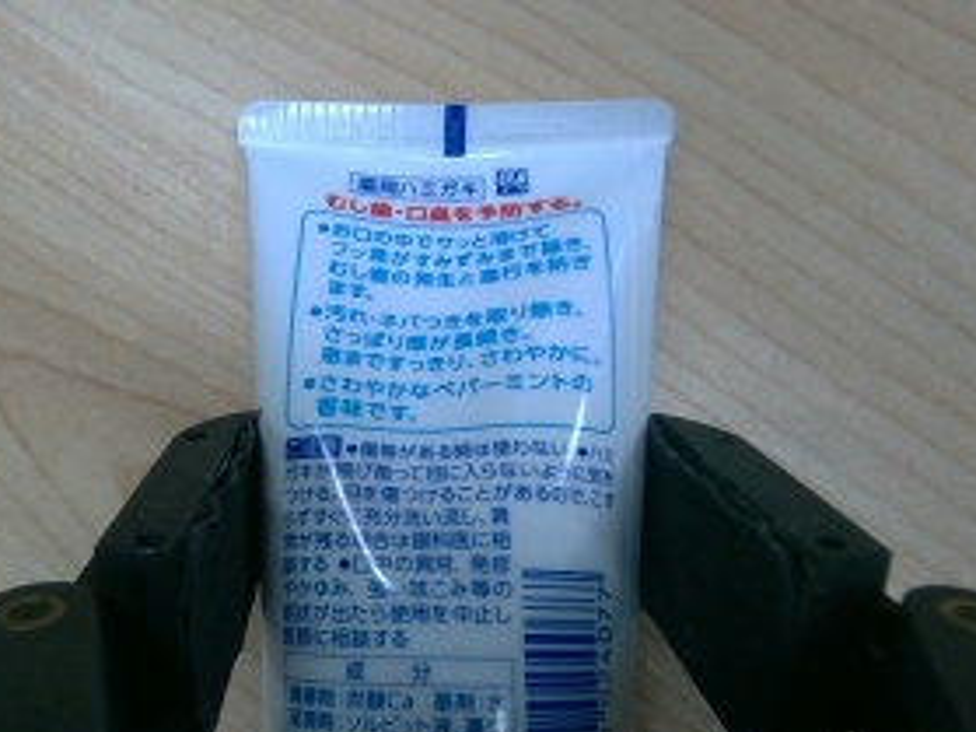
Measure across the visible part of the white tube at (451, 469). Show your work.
Real span: about 4.1 cm
Edges: (267, 469), (641, 469)
Apparent span = 641 - 267 = 374 px
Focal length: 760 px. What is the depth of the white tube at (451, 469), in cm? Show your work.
Distance = focal length * real span / apparent span = 760 * 4.1 / 374 = 8.3 cm
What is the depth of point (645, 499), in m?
0.087
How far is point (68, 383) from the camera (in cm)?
11.5
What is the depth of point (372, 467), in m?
0.091
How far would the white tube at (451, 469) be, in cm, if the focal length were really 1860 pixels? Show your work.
Distance = focal length * real span / apparent span = 1860 * 4.1 / 374 = 20.4 cm
